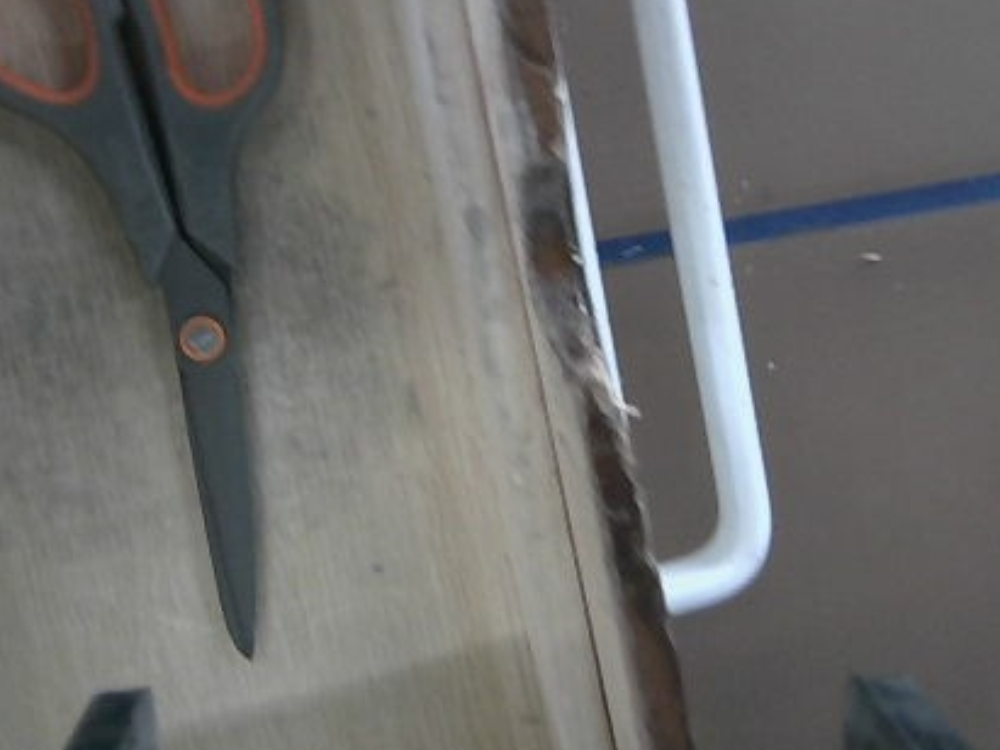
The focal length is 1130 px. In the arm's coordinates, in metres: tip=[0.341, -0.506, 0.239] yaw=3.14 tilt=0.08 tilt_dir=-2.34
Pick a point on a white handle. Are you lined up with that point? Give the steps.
White handle: pixel (714, 573)
Spot straight below the gripper: (436, 518)
Offset right in the picture ≈ 0.061 m
Offset up in the picture ≈ -0.009 m
Picture right, in the arm's axes = (cos(yaw), sin(yaw)) = (cos(3.14), sin(3.14)) = (-1.000, 0.002)
Picture up, in the arm's axes = (-sin(yaw), cos(yaw)) = (-0.002, -1.000)
Move = offset right * picture right + offset up * picture up = 0.061 * (-1.000, 0.002) + (-0.009) * (-0.002, -1.000) = (-0.061, 0.009) m
Target = tip + move = (0.341, -0.506) + (-0.061, 0.009) = (0.280, -0.497) m
Distance to move = sqrt((-0.061)^2 + 0.009^2) = 0.062 m
Lined up (within 0.02 m)? 0.062 >= 0.02, so no
